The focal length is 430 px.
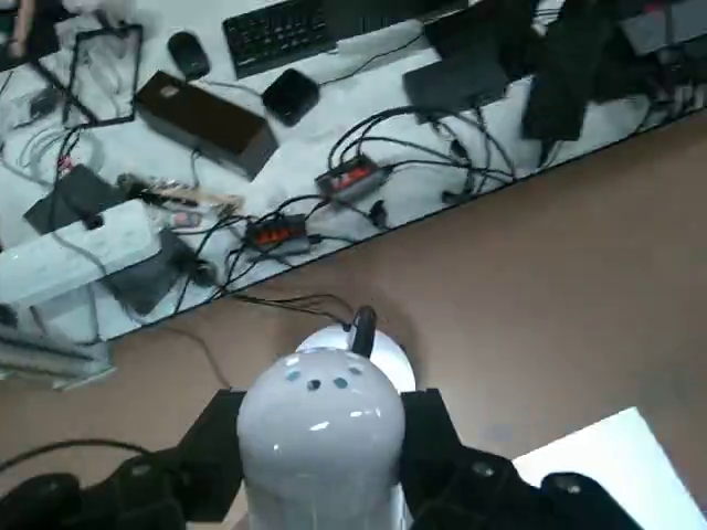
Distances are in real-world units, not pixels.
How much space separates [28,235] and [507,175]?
0.75 meters

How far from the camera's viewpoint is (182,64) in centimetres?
73.6

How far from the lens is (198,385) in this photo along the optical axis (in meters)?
0.57

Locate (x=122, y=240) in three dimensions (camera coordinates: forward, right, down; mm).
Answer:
(496, -274, -34)

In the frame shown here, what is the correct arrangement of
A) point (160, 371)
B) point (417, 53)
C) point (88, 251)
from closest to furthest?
point (88, 251) < point (160, 371) < point (417, 53)

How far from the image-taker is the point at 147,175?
693 mm

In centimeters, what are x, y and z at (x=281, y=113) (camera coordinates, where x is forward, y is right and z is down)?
(67.2, -11.9, -24.7)

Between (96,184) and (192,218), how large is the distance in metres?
0.13

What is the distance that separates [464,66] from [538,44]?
11.1 cm

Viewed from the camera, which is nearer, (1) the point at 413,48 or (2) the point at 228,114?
(2) the point at 228,114

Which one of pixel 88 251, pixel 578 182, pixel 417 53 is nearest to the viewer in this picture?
pixel 88 251

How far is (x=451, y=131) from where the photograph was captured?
0.66m

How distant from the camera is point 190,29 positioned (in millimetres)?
800

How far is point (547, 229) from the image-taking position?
1.972 ft

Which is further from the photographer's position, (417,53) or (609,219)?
(417,53)

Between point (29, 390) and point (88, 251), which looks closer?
point (88, 251)

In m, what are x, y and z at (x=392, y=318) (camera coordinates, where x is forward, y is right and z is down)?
(0.579, 0.048, 0.066)

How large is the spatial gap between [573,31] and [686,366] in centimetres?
49.1

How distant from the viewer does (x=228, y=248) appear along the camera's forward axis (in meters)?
0.64

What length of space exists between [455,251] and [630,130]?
34.1 cm

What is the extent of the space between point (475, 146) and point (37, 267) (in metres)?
0.61

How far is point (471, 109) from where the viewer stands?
2.235ft

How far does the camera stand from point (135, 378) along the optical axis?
22.93 inches
